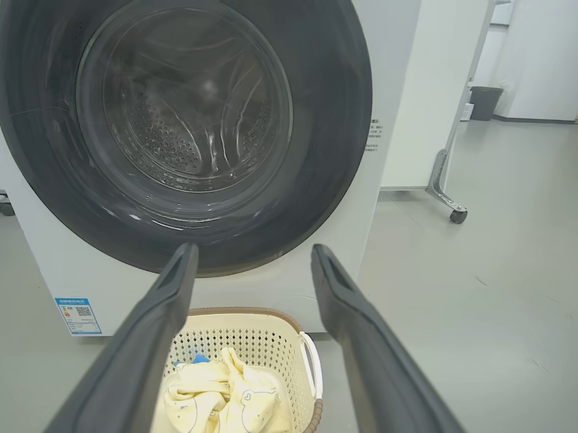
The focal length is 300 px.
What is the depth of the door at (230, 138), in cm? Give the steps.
Actual span ≈ 47.4 cm
Endpoints: (6, 138), (366, 138)
Apparent span = 366 - 6 = 360 px
Distance = focal length × actual span / apparent span = 300 × 47.4 / 360 = 39.5 cm
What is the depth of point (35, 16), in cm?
32.5
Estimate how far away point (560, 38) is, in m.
2.46
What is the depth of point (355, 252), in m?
0.52
